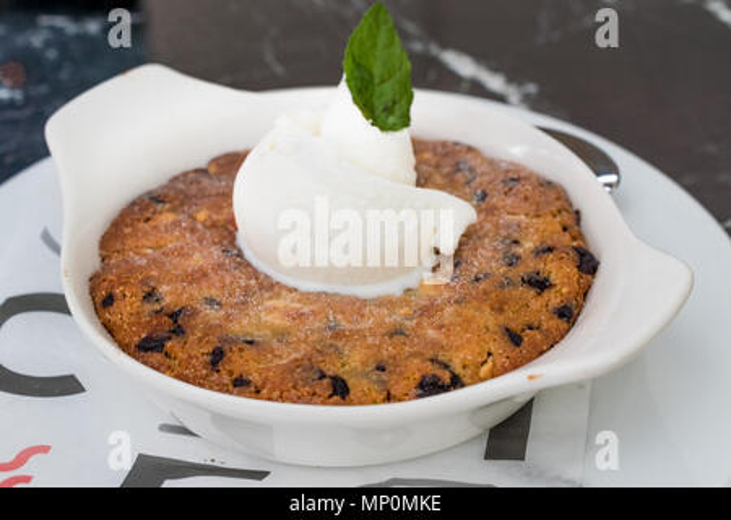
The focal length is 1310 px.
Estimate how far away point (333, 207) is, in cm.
35.3
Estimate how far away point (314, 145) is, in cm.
36.2
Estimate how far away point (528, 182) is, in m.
0.392
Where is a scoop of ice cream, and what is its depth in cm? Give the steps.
Location: (341, 207)
Endpoints: (239, 171), (455, 246)
Apparent size = √((455 - 239)² + (246 - 171)²) = 229 px
True size ≈ 6.2 cm
Distance from the camera = focal length × true size / apparent size = 1310 × 6.2 / 229 = 35.5 cm
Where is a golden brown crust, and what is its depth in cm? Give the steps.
Location: (345, 335)
Endpoints: (96, 306), (588, 281)
Apparent size = √((588 - 96)² + (306 - 281)²) = 493 px
True size ≈ 13.1 cm
Distance from the camera = focal length × true size / apparent size = 1310 × 13.1 / 493 = 34.8 cm
